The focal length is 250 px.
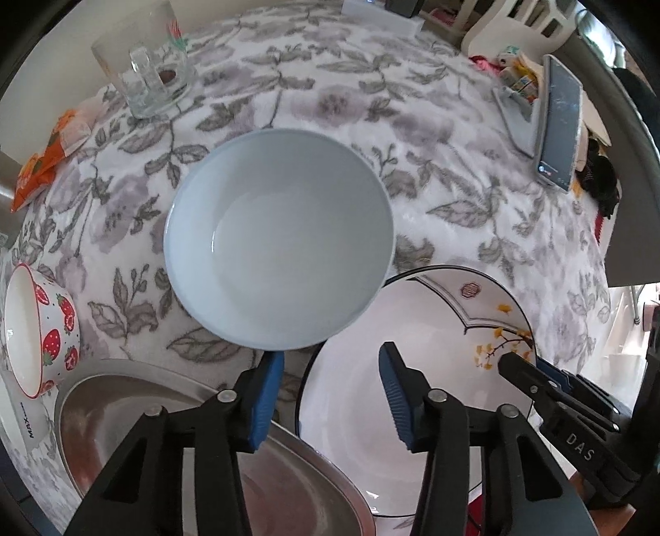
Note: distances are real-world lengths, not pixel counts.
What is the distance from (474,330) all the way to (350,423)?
0.111 meters

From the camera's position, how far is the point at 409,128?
18.1 centimetres

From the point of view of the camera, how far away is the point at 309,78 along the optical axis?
0.180 m

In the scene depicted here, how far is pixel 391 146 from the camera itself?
0.177 meters

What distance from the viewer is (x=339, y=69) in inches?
7.30

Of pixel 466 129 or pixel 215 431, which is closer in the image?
pixel 215 431

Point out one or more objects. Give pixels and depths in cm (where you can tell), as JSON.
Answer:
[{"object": "plain pale-blue ceramic bowl", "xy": [281, 243], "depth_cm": 14.1}, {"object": "round stainless-steel tray", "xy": [136, 412], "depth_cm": 11.2}, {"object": "clear glass mug", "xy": [144, 69]}, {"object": "stand", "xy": [519, 125], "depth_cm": 19.8}]

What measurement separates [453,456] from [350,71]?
0.291m

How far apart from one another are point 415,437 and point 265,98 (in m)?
0.243

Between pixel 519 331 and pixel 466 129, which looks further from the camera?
pixel 466 129

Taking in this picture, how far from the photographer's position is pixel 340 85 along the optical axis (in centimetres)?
18.2

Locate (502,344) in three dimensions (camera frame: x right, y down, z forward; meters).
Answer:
(0.134, 0.047, 0.158)

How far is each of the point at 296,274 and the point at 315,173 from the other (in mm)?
58

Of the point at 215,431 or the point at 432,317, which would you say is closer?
the point at 215,431

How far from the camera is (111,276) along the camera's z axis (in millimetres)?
149

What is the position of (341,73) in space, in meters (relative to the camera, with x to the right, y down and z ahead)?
(0.012, -0.206, 0.185)

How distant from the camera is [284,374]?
6.06 inches

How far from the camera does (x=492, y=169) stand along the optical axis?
0.185 metres
